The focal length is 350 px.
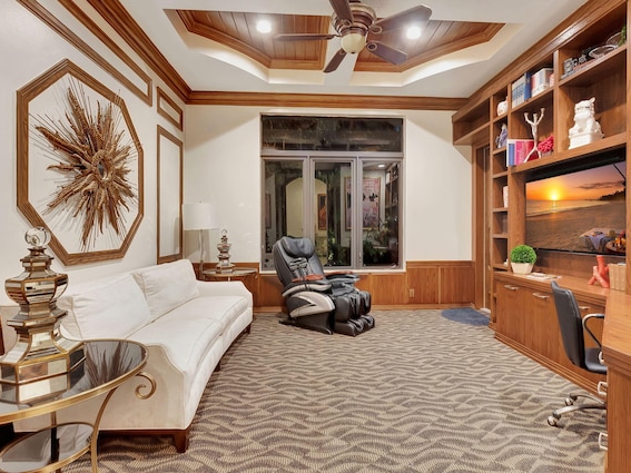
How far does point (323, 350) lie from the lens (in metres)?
3.43

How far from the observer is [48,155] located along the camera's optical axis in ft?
7.53

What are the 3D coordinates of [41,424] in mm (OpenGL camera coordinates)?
(-1390, -957, -1841)

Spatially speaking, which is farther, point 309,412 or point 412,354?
point 412,354

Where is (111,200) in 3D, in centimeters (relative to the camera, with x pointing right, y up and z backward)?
(-166, 29, -294)

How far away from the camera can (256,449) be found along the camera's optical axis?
1891mm

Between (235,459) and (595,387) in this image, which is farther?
(595,387)

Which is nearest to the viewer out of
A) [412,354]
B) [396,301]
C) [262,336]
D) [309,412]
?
[309,412]

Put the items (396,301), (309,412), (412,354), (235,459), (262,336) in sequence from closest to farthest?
(235,459) → (309,412) → (412,354) → (262,336) → (396,301)

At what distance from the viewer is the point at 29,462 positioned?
1.42m

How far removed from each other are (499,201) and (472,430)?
2.91m

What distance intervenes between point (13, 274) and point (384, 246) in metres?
4.30

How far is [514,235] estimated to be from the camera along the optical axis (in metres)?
3.73

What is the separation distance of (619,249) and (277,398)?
9.37ft

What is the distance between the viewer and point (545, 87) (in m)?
3.22

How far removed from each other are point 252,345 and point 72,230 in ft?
6.17

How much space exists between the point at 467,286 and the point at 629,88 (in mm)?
3296

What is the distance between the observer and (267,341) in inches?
147

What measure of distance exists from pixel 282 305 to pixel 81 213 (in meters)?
2.90

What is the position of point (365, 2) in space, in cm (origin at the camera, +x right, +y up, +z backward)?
(43, 200, -300)

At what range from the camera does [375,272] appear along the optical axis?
5107mm

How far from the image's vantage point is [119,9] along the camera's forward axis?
2.94 m

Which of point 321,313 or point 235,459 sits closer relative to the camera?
point 235,459
